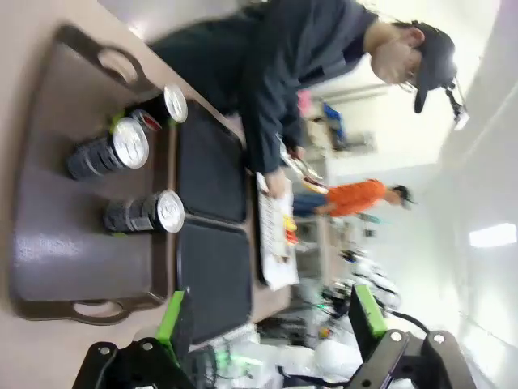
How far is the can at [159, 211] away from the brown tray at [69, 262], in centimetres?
Around 14.6 centimetres, point to point.

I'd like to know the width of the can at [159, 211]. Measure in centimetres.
About 4.4 centimetres, judging by the image.

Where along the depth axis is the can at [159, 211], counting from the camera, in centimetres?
The camera is 34.2 centimetres from the can at [159, 211].

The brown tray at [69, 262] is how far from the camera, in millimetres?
About 322 millimetres from the camera.

